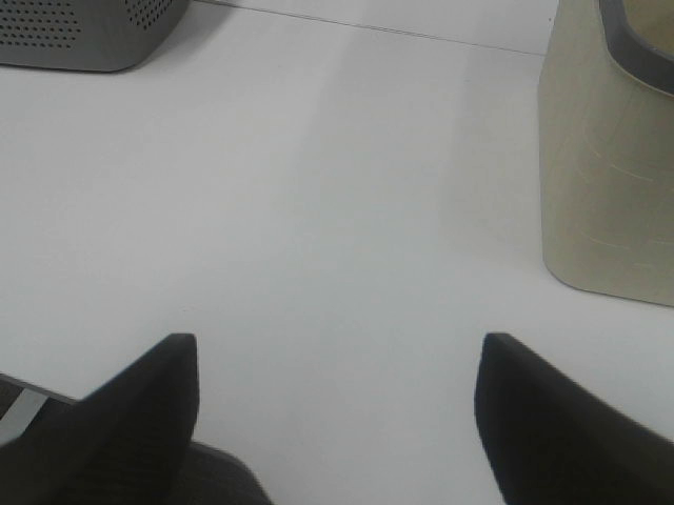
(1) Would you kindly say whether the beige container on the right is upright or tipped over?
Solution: It's upright.
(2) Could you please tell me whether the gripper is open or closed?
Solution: It's open.
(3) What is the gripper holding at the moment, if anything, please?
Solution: The gripper isn't holding anything.
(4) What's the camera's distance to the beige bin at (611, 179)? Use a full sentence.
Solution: The beige bin at (611, 179) appears at a camera distance of 13.1 inches.
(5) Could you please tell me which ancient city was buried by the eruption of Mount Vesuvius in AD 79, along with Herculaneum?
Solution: Pompeii.
